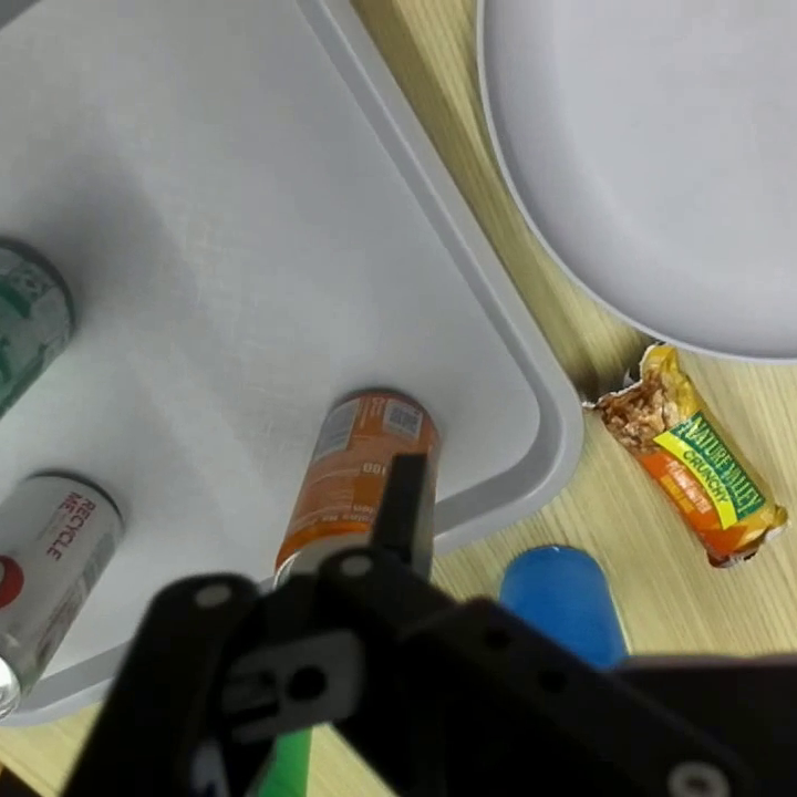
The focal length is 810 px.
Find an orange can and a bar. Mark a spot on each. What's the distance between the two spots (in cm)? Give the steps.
Orange can: at (359, 472), depth ≈ 31.9 cm
Bar: at (700, 472), depth ≈ 37.1 cm
Gap in the image plane ≈ 14.8 cm
Depth gap = 37.1 - 31.9 = 5.2 cm
Distance = √(gap in the image plane² + depth gap²) = √(14.8² + 5.2²) = 15.7 cm
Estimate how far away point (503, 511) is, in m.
0.40
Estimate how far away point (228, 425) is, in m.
0.39
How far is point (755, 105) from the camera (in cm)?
31.2
